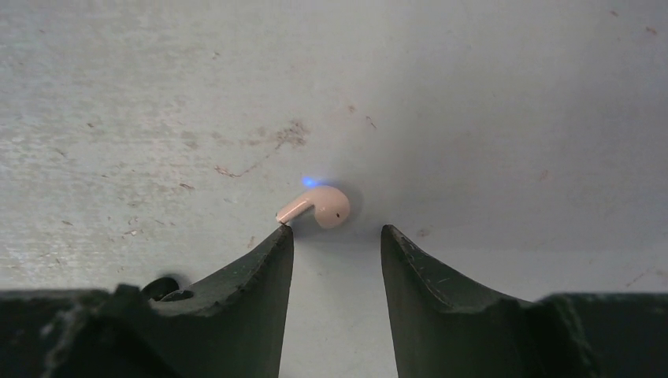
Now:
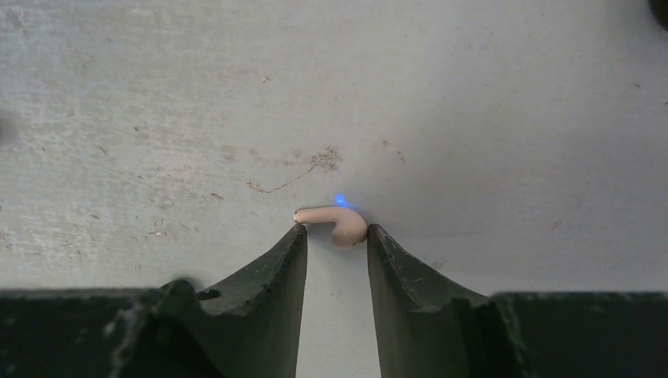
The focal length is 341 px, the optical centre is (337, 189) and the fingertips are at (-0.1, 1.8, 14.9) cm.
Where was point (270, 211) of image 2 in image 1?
[244, 196]
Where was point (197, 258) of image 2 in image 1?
[178, 253]
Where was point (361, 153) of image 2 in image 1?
[328, 122]
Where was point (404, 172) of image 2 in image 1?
[376, 138]
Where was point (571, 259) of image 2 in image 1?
[564, 210]
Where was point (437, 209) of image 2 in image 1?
[416, 173]
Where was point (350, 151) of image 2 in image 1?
[317, 122]
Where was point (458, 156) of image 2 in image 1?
[430, 113]
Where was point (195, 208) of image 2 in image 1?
[167, 201]
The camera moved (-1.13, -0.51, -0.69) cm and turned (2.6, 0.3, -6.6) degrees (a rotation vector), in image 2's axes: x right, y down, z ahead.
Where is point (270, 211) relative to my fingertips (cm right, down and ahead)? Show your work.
Same point in image 1: (244, 196)
Lens distortion: small
Without the rotation = (244, 196) rotated by (-2.6, -0.3, 6.6) degrees = (241, 201)
Parallax in x = 241 - 270 = -29 px
Pixels from centre = 241 - 337 = -96 px
Depth = (focal length * move right - pixels from centre * move ahead) / parallax = (341 * (-1.13) - (-96) * (-0.69)) / (-29) = (-385.33 - 66.24) / (-29) = -451.57 / (-29) = 15.6 cm
Right of the camera = (x - centre x) * depth / focal length = (270 - 337) * 15.6 / 341 = -3.1 cm
Down from the camera = (y - centre y) * depth / focal length = (211 - 189) * 15.6 / 341 = 1.0 cm
Offset = (right, down, depth) - fingertips = (-3.1, 1.0, 15.6) - (-0.1, 1.8, 14.9) = (-3.0, -0.8, 0.7) cm
Between the fingers? maybe
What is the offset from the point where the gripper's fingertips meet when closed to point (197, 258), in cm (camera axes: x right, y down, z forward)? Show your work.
Same point in image 1: (178, 253)
Lens distortion: small
Without the rotation = (178, 253) rotated by (-2.6, -0.3, 6.6) degrees = (167, 250)
Parallax in x = 167 - 197 = -30 px
Pixels from centre = 167 - 337 = -170 px
Depth = (focal length * move right - pixels from centre * move ahead) / parallax = (341 * (-1.13) - (-170) * (-0.69)) / (-30) = (-385.33 - 117.3) / (-30) = -502.63 / (-30) = 16.8 cm
Right of the camera = (x - centre x) * depth / focal length = (197 - 337) * 16.8 / 341 = -6.9 cm
Down from the camera = (y - centre y) * depth / focal length = (258 - 189) * 16.8 / 341 = 3.4 cm
Offset = (right, down, depth) - fingertips = (-6.9, 3.4, 16.8) - (-0.1, 1.8, 14.9) = (-6.8, 1.6, 1.9) cm
Between the fingers? no
